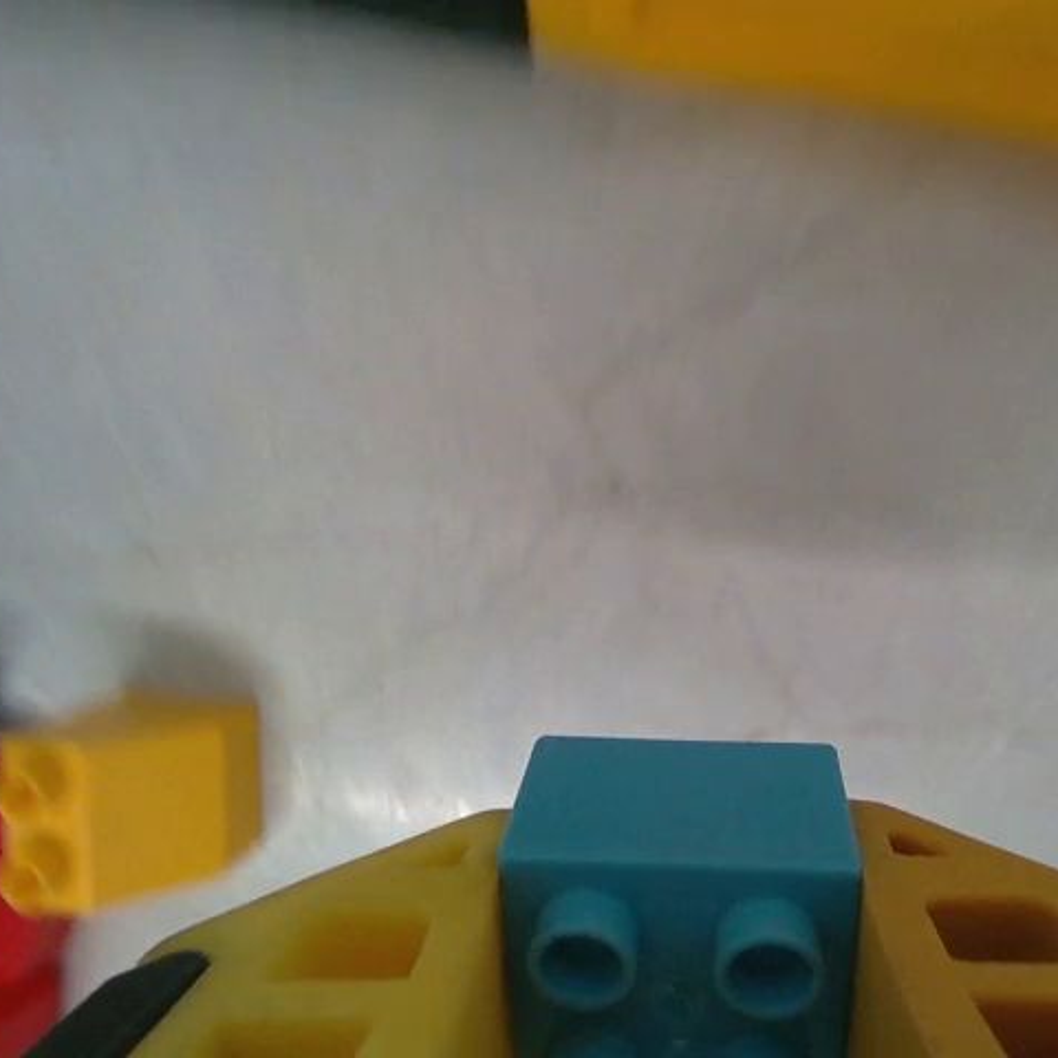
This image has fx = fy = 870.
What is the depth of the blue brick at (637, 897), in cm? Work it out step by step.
Real size ≈ 3.0 cm
Edges: (501, 897), (860, 897)
Size in pixels = 860 - 501 = 359 px
Distance from the camera = focal length · real size / size in pixels = 870 · 3.0 / 359 = 7.3 cm
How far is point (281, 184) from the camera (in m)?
0.162
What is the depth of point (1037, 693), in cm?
15.9
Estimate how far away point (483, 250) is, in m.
0.160
